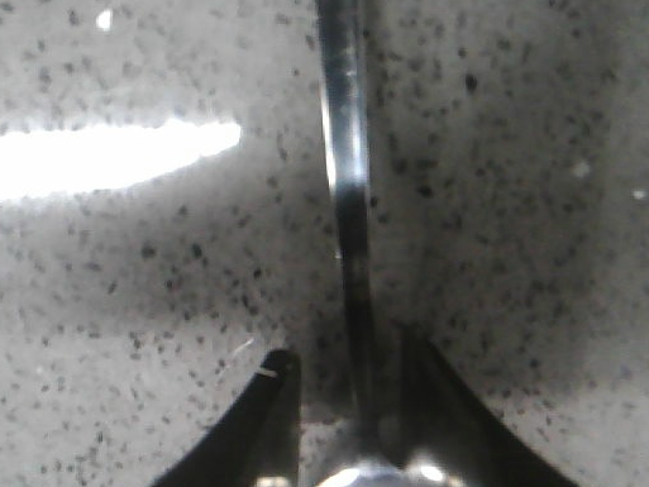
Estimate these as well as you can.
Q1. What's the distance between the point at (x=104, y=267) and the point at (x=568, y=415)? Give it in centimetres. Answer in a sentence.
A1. The distance from the point at (x=104, y=267) to the point at (x=568, y=415) is 10.2 cm.

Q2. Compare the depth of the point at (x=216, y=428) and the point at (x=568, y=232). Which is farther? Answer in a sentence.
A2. Comparing the point at (x=216, y=428) with the point at (x=568, y=232), the object at greater depth is the point at (x=568, y=232).

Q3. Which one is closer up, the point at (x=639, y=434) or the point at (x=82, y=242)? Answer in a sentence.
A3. Between the point at (x=639, y=434) and the point at (x=82, y=242), the one more in the foreground is the point at (x=82, y=242).

